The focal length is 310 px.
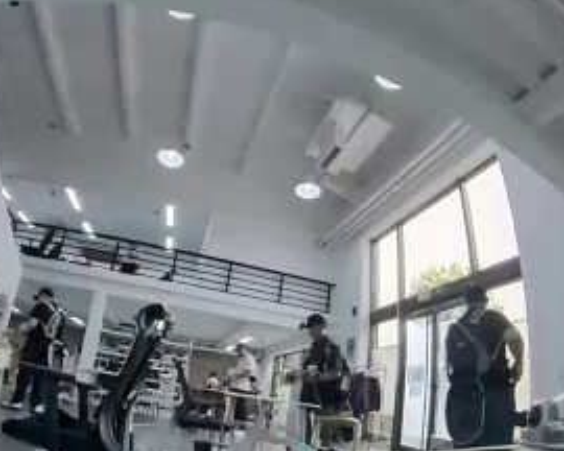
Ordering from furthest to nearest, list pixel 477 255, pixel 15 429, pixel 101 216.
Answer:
pixel 101 216 > pixel 477 255 > pixel 15 429

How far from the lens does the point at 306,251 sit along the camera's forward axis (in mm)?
7849

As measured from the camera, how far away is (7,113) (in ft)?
18.785

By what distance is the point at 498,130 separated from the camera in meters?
1.839

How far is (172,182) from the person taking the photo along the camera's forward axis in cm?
727.3

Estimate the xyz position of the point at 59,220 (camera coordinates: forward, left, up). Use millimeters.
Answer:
(6460, 5133, 386)

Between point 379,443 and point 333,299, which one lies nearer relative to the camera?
point 379,443

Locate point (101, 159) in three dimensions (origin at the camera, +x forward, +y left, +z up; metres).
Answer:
(6.694, 4.014, 1.686)

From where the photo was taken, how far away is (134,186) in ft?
22.874

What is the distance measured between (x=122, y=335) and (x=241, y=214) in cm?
391.8

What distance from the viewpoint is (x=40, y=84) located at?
17.442 ft

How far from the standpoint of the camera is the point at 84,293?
5764 millimetres

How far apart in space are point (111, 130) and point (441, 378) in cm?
824.3

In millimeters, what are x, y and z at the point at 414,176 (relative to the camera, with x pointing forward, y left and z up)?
(5623, -2313, 919)

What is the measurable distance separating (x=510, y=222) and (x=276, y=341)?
5.163m

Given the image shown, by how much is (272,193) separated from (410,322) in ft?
14.422

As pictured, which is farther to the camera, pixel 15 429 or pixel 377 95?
pixel 377 95

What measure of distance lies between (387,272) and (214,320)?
385.9 cm

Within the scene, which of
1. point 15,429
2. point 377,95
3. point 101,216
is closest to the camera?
point 15,429

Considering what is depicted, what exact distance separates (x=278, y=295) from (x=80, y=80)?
244.96 inches

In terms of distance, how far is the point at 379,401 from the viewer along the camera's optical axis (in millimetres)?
4926

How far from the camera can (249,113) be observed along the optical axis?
6.556 m

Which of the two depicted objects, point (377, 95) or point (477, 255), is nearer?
point (477, 255)
